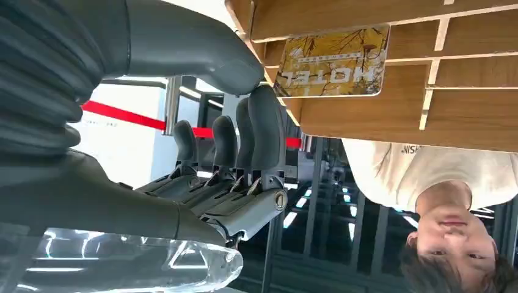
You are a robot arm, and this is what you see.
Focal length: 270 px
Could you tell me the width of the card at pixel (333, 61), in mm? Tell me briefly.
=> Best guess: 53 mm.
